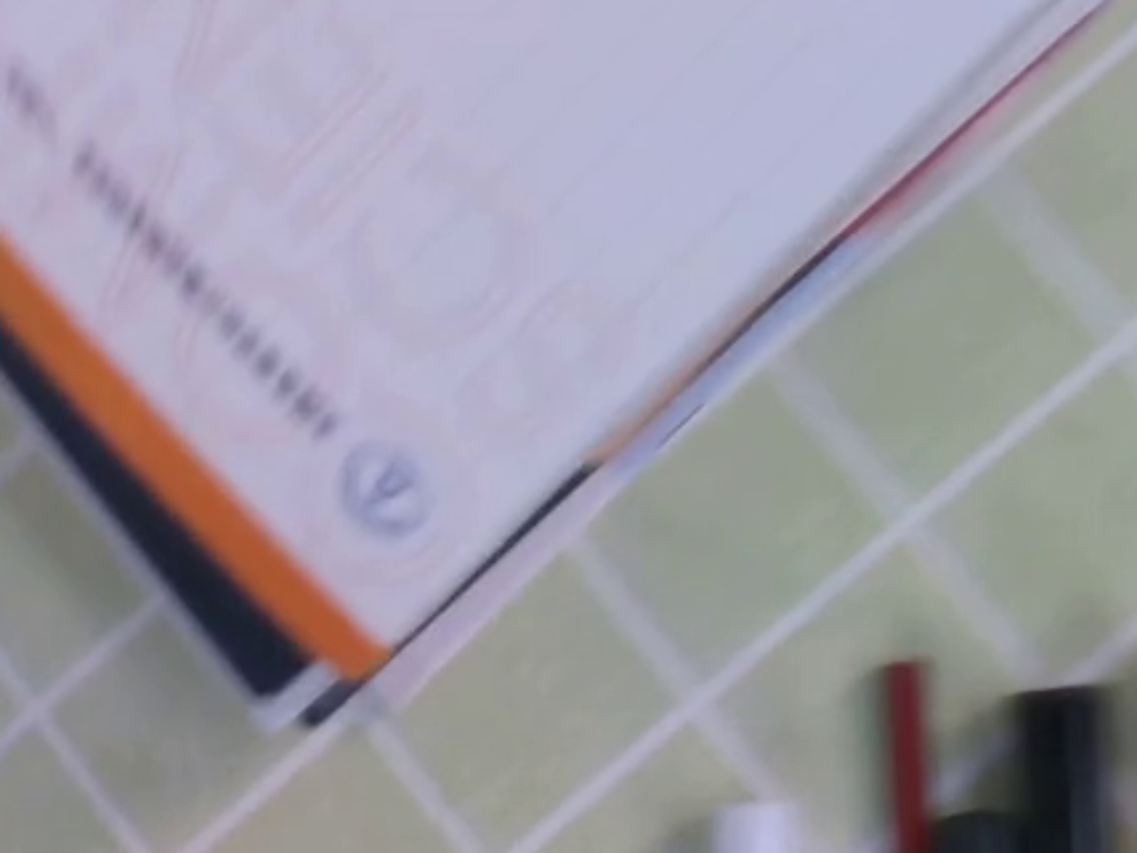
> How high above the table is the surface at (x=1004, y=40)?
approximately 0.056 meters
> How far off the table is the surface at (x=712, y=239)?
approximately 0.058 meters
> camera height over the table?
approximately 0.281 meters
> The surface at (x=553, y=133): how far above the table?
approximately 0.059 meters
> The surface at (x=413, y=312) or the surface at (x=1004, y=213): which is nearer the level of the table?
the surface at (x=1004, y=213)
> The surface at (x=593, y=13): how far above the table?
approximately 0.060 meters
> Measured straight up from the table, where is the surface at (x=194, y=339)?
approximately 0.060 meters
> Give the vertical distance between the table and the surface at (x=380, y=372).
approximately 0.059 meters
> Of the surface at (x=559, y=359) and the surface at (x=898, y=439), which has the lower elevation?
the surface at (x=898, y=439)
